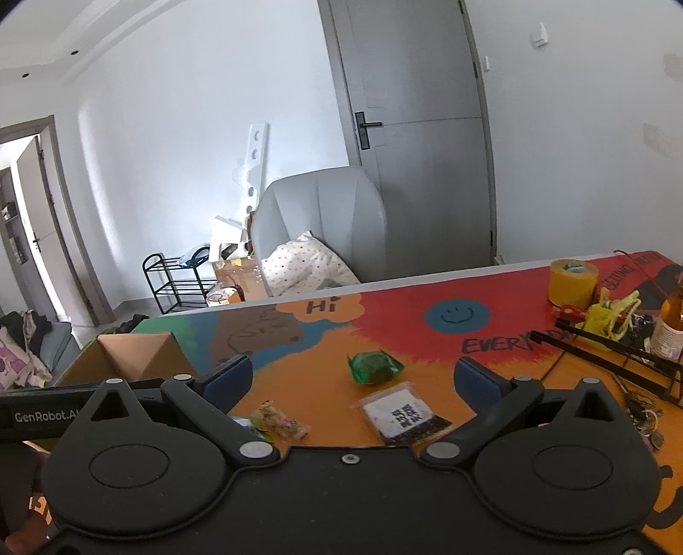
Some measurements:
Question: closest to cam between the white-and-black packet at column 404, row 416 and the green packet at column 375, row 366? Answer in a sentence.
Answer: The white-and-black packet is nearer.

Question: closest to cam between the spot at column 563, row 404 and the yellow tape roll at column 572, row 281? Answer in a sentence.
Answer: The spot at column 563, row 404 is nearer.

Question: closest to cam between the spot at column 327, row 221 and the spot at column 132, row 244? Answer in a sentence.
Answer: The spot at column 327, row 221 is nearer.

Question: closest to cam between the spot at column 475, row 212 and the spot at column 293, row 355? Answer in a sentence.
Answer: The spot at column 293, row 355 is nearer.

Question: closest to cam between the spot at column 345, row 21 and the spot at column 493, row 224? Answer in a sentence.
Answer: The spot at column 345, row 21 is nearer.

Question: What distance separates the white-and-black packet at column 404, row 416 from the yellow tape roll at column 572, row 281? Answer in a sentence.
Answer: I get 306 millimetres.

